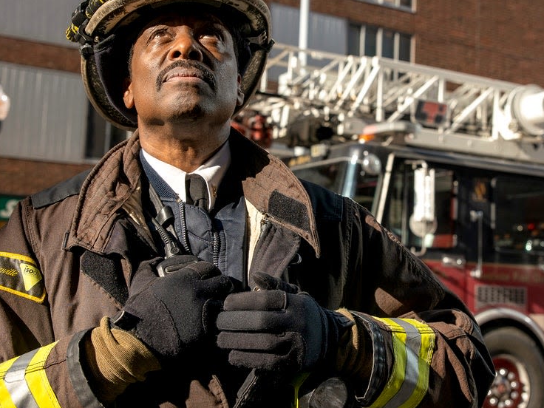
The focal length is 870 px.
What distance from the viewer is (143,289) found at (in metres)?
1.62

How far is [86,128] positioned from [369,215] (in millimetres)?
18350

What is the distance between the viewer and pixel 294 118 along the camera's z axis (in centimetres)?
861

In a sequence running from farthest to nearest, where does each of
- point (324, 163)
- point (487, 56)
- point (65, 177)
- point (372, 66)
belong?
point (487, 56), point (65, 177), point (372, 66), point (324, 163)

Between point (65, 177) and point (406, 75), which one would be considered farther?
point (65, 177)

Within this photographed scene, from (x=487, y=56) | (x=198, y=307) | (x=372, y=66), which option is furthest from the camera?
(x=487, y=56)

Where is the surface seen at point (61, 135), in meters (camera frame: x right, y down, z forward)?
(-4.65, -1.52, 19.60)

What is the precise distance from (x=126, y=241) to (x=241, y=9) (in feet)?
2.19

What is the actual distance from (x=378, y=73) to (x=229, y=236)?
6928 millimetres

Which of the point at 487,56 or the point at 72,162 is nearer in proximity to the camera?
the point at 72,162

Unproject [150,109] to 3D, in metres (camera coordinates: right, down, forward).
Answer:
(-0.27, -0.21, 1.98)

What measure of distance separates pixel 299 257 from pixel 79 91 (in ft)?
61.6

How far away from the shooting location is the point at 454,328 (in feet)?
6.77

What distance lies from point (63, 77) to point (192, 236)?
18630mm

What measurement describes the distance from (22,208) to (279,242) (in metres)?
0.57

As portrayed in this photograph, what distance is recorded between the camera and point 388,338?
1837 millimetres

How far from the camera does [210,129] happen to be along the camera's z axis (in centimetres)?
201

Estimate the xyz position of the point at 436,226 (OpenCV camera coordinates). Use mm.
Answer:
(1353, 186, 7112)

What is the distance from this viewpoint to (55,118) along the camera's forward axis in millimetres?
19514

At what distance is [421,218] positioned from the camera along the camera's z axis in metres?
6.65

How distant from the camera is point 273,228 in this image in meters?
1.89

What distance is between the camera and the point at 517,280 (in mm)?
7421
